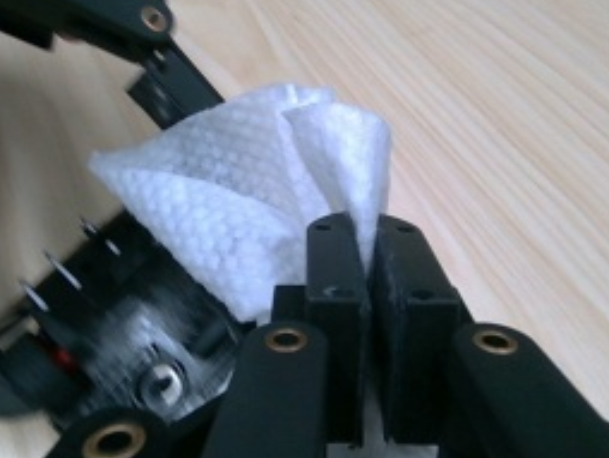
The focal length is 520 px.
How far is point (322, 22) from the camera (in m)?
0.240
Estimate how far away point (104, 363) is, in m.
0.106
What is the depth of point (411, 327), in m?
0.071
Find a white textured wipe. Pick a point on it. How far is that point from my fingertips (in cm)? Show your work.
Where the fingertips would meet: at (347, 248), depth ≈ 11.2 cm
White textured wipe: at (274, 161), depth ≈ 9.8 cm
Forward = object depth - fingertip depth = 9.8 - 11.2 = -1.4 cm
Right of the fingertips ≈ -1.5 cm
Down from the fingertips ≈ -1.7 cm
Straight-line distance = √(forward² + right² + down²) = √((-1.4)² + (-1.5)² + (-1.7)²) = 2.7 cm
